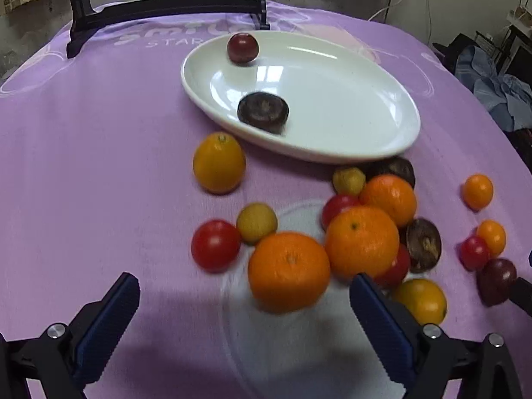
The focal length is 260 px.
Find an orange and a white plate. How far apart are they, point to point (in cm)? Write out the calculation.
Orange: at (289, 272), depth ≈ 12.6 cm
White plate: at (351, 111), depth ≈ 25.6 cm
Gap in the image plane ≈ 16.3 cm
Depth gap = 25.6 - 12.6 = 13.0 cm
Straight-line distance = √(gap in the image plane² + depth gap²) = √(16.3² + 13.0²) = 20.8 cm
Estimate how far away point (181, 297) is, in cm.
14.8
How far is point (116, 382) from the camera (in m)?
0.114
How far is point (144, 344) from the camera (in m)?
0.129
